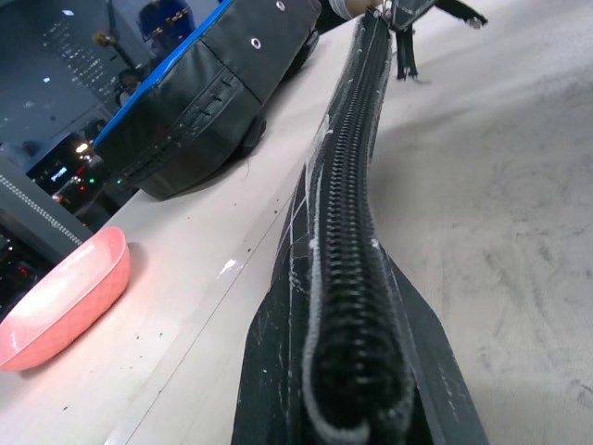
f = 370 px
Question: Calculate the distance from the zipper at (357, 232) to the point at (529, 180).
[a] 13.0cm [b] 26.7cm
Answer: a

Question: How far back from the lens is the zipper at (357, 232)?
[a] 6.8cm [b] 3.3cm
Answer: a

Question: Say which is nearer to the lens: the point at (39, 431) or the point at (529, 388).
[a] the point at (529, 388) [b] the point at (39, 431)
Answer: a

